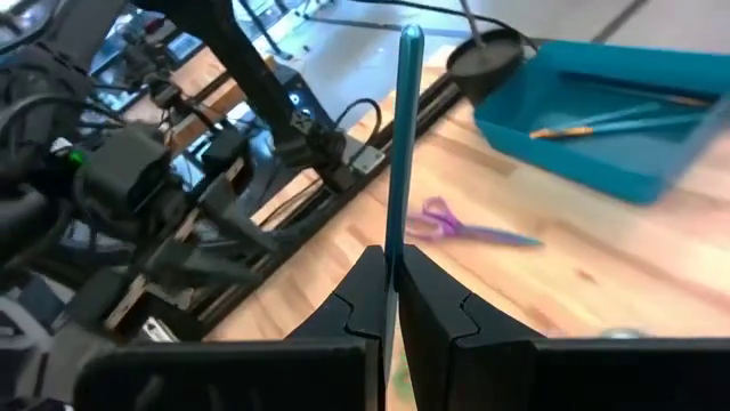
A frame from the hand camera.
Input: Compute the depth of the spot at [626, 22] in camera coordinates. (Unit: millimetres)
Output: Looks like 1871mm.
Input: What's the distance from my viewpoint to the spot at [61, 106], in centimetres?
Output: 27.7cm, roughly.
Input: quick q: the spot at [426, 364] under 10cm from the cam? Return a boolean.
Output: true
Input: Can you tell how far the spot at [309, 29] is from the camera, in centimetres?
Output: Its depth is about 438.0cm.
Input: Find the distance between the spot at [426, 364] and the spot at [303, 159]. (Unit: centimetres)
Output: They're about 52.5cm apart.
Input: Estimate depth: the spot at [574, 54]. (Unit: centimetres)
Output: Looks like 54.7cm.
